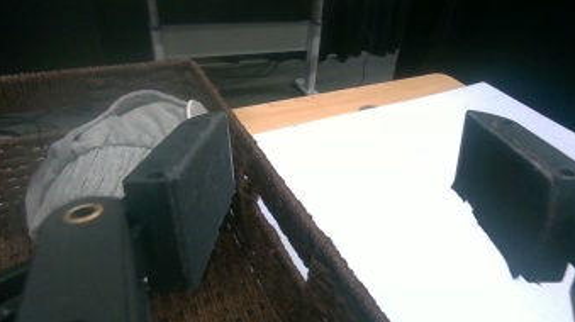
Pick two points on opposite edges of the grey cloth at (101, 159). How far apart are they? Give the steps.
Physical size ≈ 14.8 cm
Edges: (26, 210), (190, 101)
Size in the image = √((190 - 26)² + (210 - 101)²) = 197 px
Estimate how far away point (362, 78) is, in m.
2.185
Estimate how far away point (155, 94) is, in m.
0.306
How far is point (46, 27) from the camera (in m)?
1.181
